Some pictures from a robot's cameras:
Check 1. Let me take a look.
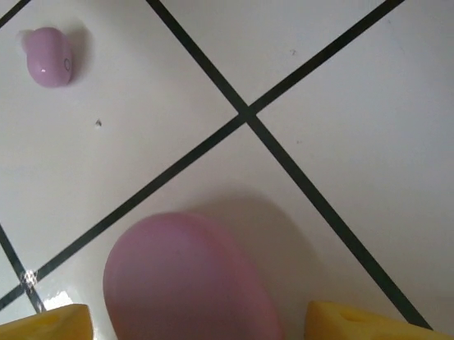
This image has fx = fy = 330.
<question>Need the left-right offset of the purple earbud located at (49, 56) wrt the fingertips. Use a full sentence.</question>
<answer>The sideways correction needed to align the end effector with the purple earbud located at (49, 56) is 2.2 in to the left.</answer>
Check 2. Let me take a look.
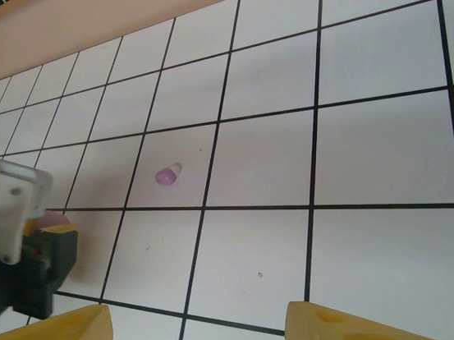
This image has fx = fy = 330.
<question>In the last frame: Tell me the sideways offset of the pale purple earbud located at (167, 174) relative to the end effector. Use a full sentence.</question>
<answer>The horizontal offset in the image from the tool tip to the pale purple earbud located at (167, 174) is 1.1 in to the left.</answer>
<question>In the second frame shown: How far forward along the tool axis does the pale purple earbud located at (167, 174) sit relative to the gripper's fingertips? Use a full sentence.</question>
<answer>Looking down the gripper's axis, the fingertips are behind the pale purple earbud located at (167, 174) by 9.7 in.</answer>
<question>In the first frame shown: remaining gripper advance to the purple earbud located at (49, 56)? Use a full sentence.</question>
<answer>Counting only the direction the gripper points, the purple earbud located at (49, 56) is ahead of the jaw tips by 2.5 in.</answer>
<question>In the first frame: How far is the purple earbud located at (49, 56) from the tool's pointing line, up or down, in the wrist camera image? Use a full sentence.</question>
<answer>According to the wrist camera, the purple earbud located at (49, 56) sits relative to the claw's center line at 2.6 in up.</answer>
